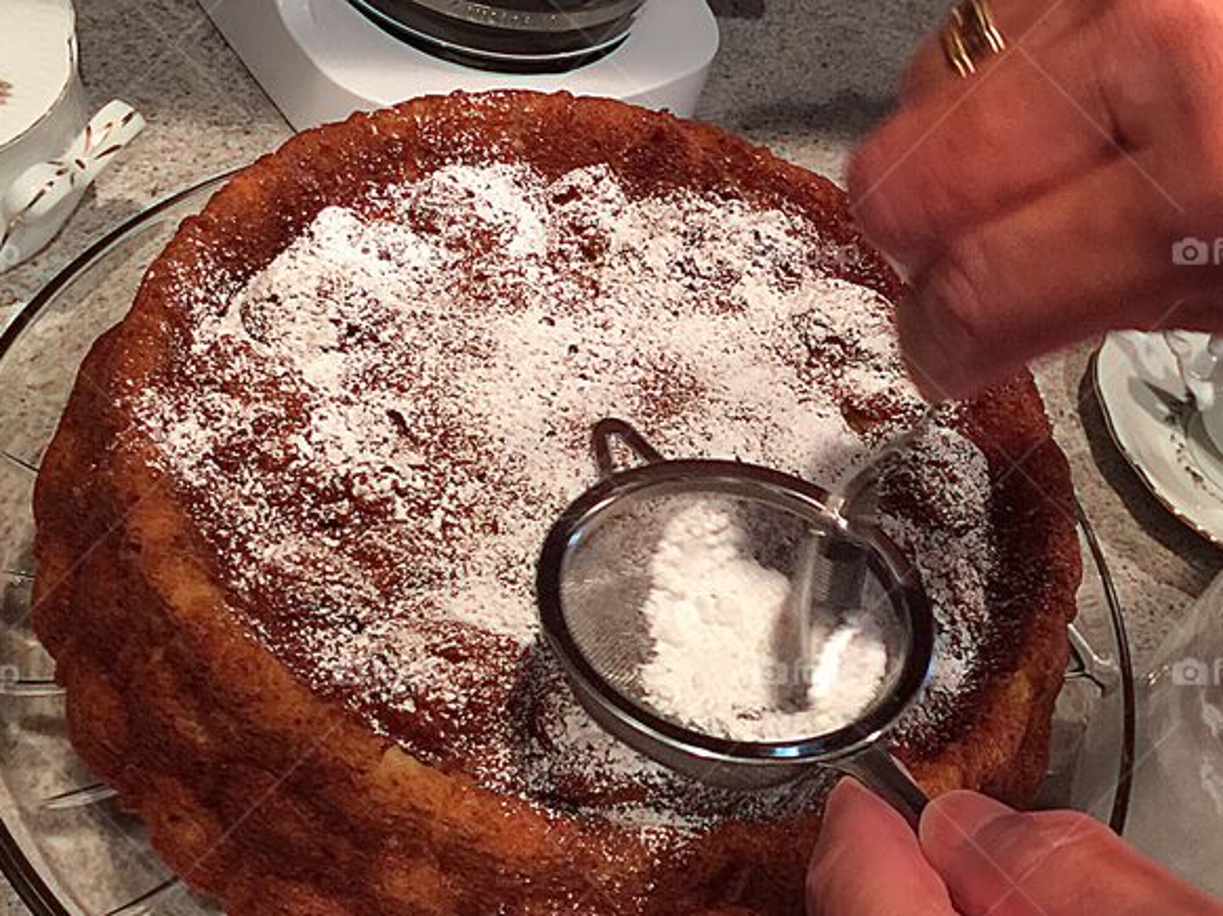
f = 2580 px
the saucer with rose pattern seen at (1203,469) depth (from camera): 0.78 m.
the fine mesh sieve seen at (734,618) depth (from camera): 0.59 m.
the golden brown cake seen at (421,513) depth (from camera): 0.61 m.
